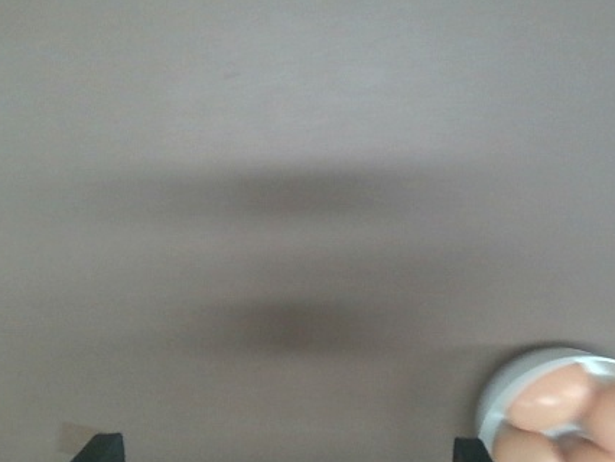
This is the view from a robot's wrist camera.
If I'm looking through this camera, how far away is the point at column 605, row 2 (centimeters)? 32.5
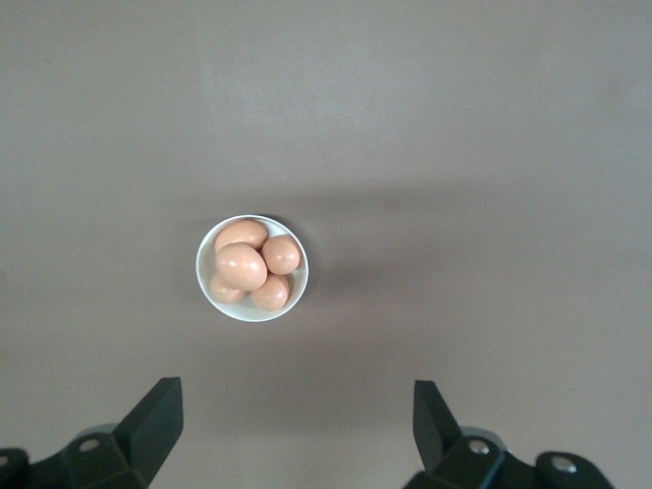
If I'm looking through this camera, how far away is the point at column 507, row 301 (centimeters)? 47.2
